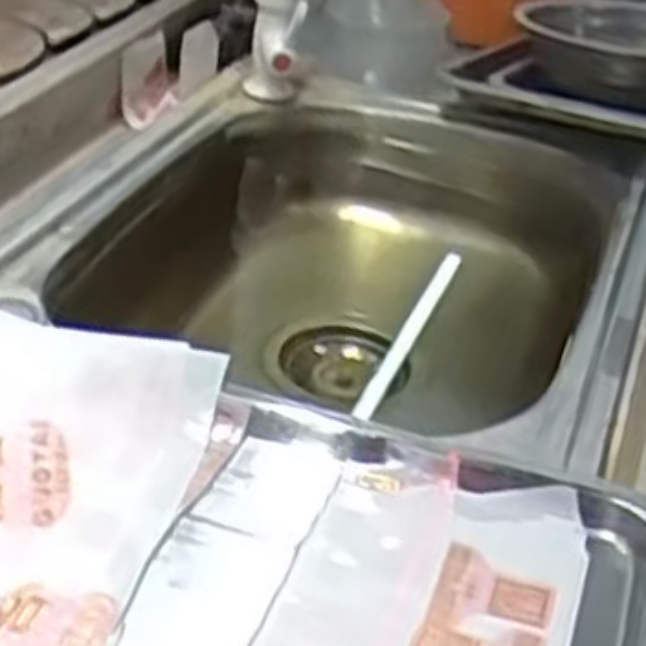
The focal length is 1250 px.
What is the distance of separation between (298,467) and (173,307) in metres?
0.490

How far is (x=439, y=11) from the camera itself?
0.987m

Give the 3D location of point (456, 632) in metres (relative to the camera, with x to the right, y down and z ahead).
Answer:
(0.050, 0.116, 0.476)

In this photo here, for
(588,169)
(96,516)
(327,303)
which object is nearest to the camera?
(96,516)

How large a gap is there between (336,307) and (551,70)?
0.852 feet

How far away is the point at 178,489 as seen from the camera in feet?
1.747

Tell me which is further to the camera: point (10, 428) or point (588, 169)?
point (588, 169)

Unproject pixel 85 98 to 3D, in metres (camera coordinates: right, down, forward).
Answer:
(-0.170, -0.161, 0.882)

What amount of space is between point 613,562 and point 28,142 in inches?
19.26

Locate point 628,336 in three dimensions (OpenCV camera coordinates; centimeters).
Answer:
(16.5, 0.7, 68.6)

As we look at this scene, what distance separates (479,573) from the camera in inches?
19.76

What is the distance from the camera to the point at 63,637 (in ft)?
1.485

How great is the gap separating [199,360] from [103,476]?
2.99 inches

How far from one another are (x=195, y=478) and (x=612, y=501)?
0.581ft

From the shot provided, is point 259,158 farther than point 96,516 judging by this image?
Yes

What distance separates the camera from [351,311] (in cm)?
81.1

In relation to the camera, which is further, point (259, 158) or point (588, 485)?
point (259, 158)

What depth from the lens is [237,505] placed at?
0.530 metres

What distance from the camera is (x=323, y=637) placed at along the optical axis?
46.6 cm

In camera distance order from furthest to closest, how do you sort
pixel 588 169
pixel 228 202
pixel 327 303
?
pixel 228 202 → pixel 588 169 → pixel 327 303

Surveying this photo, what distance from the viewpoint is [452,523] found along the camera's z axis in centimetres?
52.7

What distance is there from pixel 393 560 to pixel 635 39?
673mm

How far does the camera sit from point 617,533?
0.527 meters
